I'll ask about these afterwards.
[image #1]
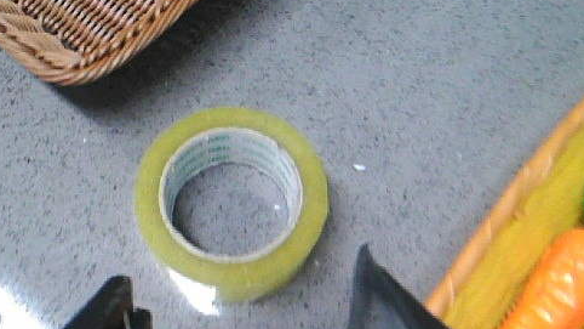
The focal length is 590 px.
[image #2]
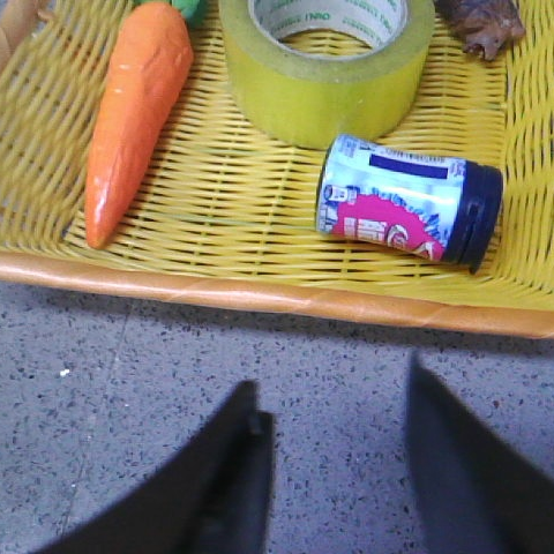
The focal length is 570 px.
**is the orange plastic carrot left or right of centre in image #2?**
Left.

